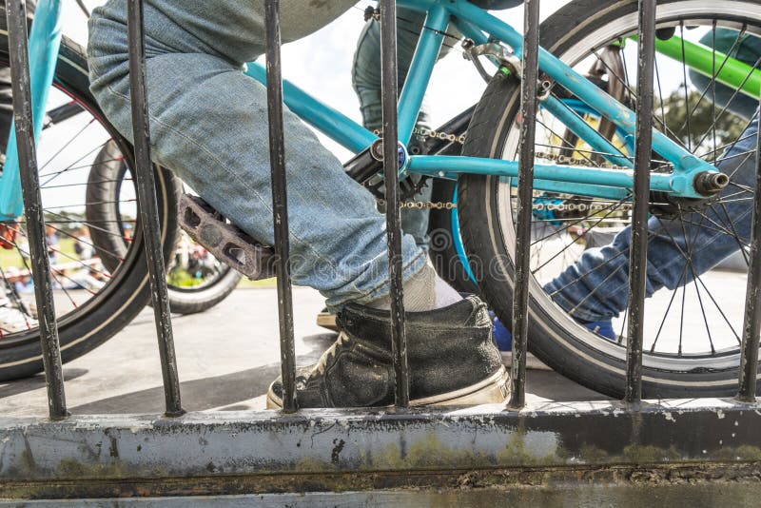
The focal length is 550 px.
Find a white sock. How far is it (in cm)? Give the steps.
Position in the image: (422, 293)
Endpoints: (367, 303), (453, 287)
Size in pixels = √((453 - 367)² + (303 - 287)²) = 87 px
Physical size ≈ 8.9 cm
Distance from the camera = focal length × physical size / size in pixels = 550 × 8.9 / 87 = 56.3 cm
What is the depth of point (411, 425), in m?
0.488
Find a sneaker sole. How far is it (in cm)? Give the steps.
Position in the image: (457, 397)
Endpoints: (266, 404), (508, 389)
Size in pixels = √((508 - 266)² + (404 - 389)²) = 242 px
Physical size ≈ 24.5 cm
Distance from the camera = focal length × physical size / size in pixels = 550 × 24.5 / 242 = 55.7 cm
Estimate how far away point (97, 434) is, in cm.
48.5
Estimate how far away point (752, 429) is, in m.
0.495
